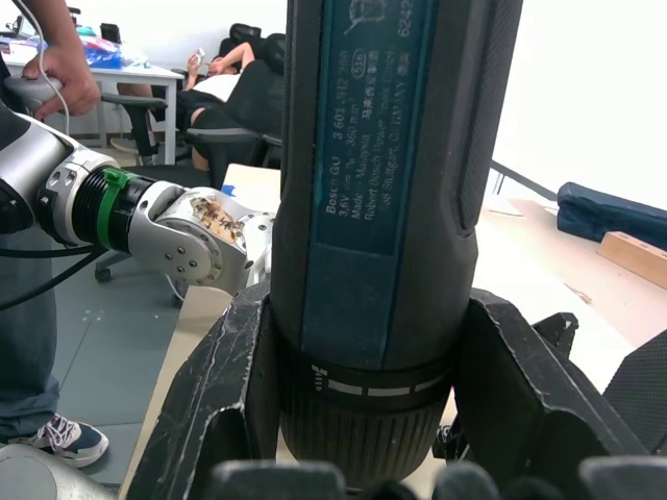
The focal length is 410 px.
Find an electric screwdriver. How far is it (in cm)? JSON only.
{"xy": [397, 83], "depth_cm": 5.7}
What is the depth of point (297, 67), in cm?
6.2
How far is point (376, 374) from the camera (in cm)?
7.1
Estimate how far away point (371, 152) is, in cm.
6.0
